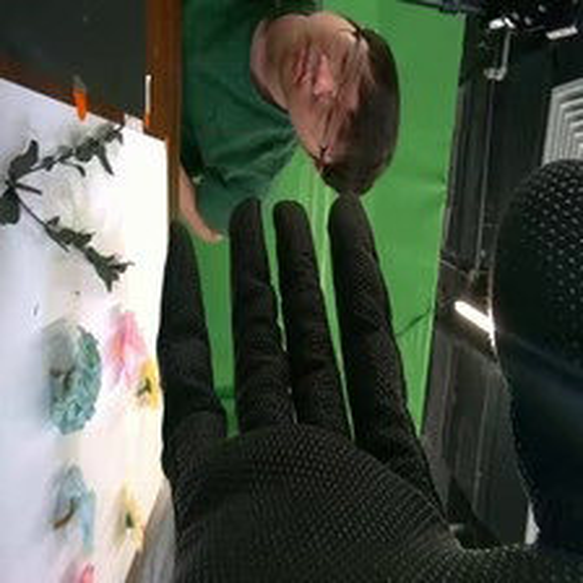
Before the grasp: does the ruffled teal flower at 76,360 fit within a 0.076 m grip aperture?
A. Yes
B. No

A. Yes

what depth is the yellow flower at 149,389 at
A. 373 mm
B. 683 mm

A. 373 mm

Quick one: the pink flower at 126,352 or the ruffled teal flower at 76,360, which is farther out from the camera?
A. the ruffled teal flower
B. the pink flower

B. the pink flower

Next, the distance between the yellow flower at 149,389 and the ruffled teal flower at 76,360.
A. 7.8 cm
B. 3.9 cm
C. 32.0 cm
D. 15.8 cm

D. 15.8 cm

